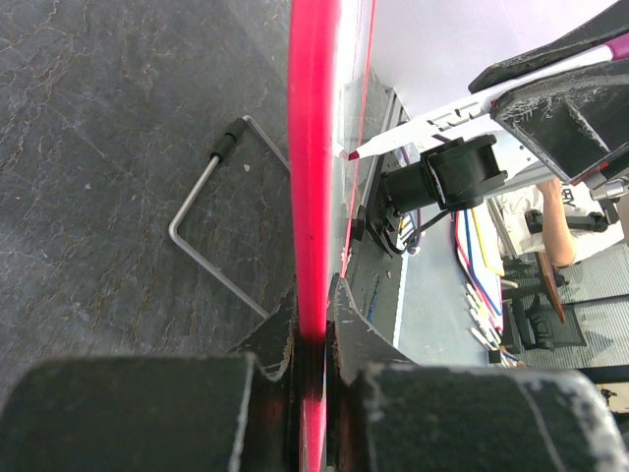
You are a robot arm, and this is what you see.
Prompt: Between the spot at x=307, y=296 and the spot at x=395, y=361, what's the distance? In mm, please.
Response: 22 millimeters.

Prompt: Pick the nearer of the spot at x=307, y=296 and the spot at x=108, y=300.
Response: The spot at x=307, y=296.

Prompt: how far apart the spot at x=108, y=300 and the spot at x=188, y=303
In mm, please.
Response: 50 millimeters.

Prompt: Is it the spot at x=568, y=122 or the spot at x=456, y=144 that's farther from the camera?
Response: The spot at x=456, y=144.

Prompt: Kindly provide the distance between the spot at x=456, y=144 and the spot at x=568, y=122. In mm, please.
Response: 291 millimeters.

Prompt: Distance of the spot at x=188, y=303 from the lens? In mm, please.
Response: 241 millimeters.

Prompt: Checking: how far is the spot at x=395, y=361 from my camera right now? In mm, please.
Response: 73 millimeters.

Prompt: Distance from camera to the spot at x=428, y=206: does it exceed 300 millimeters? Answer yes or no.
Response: Yes.

